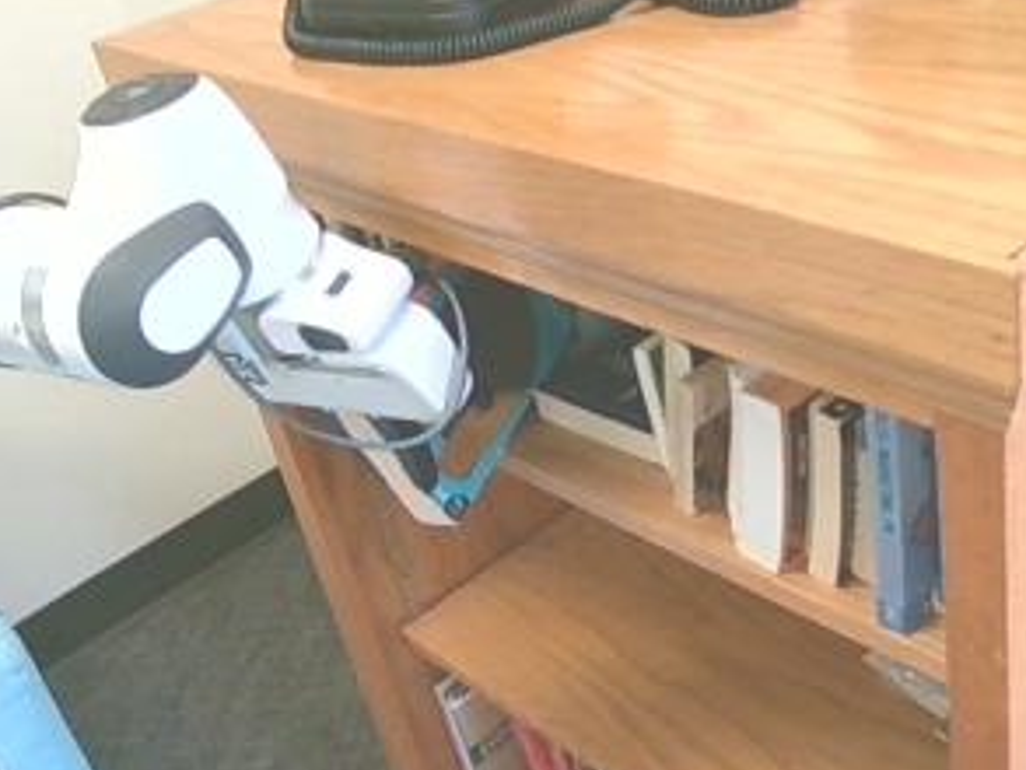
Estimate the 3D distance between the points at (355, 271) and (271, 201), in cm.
6.9
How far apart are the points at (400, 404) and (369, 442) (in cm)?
9.7
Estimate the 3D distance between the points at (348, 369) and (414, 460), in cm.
10.6
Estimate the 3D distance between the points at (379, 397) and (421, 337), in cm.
6.2
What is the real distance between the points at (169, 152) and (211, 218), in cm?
4.1
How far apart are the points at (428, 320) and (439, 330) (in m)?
0.009
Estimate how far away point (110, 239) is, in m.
0.719
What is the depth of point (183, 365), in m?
0.747
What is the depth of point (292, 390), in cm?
92.1
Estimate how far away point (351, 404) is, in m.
0.900
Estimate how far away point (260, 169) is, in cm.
78.1
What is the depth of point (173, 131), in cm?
73.6
